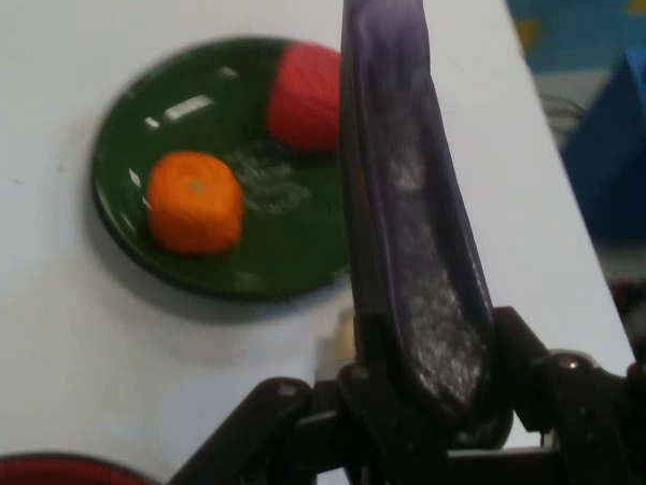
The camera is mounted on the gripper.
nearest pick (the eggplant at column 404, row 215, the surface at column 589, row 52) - The eggplant at column 404, row 215
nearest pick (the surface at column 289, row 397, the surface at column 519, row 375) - The surface at column 289, row 397
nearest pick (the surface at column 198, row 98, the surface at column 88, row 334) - The surface at column 88, row 334
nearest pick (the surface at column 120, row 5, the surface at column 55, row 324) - The surface at column 55, row 324
